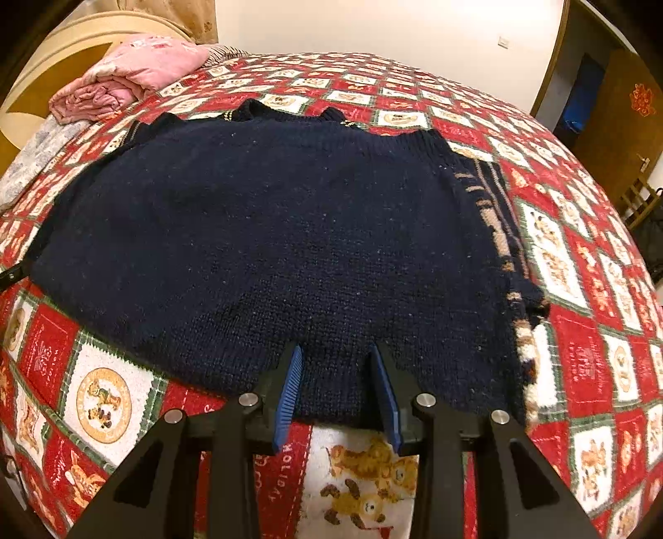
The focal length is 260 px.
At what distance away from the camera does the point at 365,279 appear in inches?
5.35

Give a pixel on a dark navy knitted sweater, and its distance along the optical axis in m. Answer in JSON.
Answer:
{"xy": [282, 232], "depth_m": 0.152}

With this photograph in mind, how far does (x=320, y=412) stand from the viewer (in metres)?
0.107

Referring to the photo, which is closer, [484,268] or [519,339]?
[519,339]

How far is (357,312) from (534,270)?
177 millimetres

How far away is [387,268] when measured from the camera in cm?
13.9

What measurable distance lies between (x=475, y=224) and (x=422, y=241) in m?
0.051

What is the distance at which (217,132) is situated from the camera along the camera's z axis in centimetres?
21.7

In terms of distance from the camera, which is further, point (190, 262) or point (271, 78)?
point (271, 78)

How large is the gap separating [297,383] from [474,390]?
85mm

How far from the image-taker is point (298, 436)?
4.09 inches

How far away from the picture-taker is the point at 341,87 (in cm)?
40.9

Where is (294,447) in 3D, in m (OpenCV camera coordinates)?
(-0.018, 0.075, 0.101)

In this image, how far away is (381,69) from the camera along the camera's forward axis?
2.086 feet

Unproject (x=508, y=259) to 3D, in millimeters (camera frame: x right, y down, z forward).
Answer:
(111, -17, 134)

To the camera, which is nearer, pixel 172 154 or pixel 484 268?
pixel 484 268

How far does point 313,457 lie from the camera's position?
0.098m

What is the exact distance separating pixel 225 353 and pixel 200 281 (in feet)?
0.155
